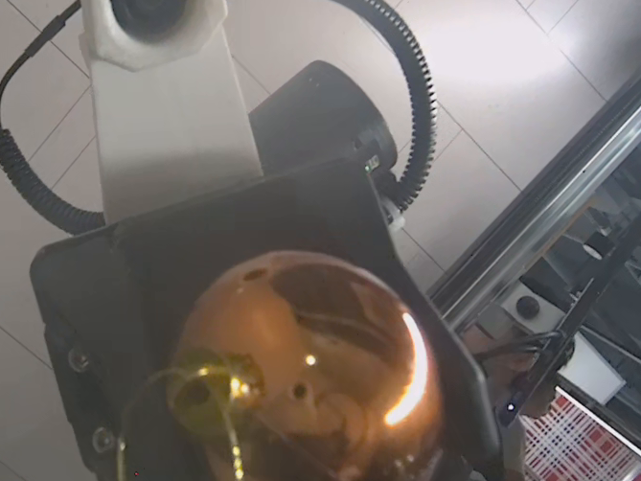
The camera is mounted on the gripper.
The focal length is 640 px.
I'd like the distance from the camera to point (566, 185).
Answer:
81.9 cm.
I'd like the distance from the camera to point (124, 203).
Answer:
17.7 cm.
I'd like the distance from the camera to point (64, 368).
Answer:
15.9 cm.
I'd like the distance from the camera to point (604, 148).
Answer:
82.1 cm.
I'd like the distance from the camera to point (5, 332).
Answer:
65.7 cm.
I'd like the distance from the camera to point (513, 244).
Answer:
81.3 cm.
